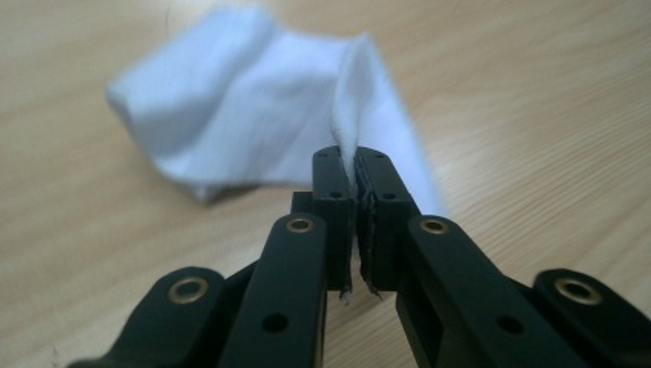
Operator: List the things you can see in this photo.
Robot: A black two-fingered gripper, a piece of white fabric and a wood-grain surface are in view.
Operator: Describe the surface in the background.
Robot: It is a light brown surface with a wood grain.
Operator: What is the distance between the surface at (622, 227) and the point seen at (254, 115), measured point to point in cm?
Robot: around 18.0 cm
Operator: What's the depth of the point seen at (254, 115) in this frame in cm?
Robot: around 14.9 cm
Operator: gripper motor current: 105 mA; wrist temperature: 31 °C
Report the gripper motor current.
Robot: The gripper motor current is 105 mA.
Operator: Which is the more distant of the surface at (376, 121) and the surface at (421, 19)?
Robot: the surface at (421, 19)
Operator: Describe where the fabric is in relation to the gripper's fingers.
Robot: Part of the fabric is pinched between the gripper's two fingertips.
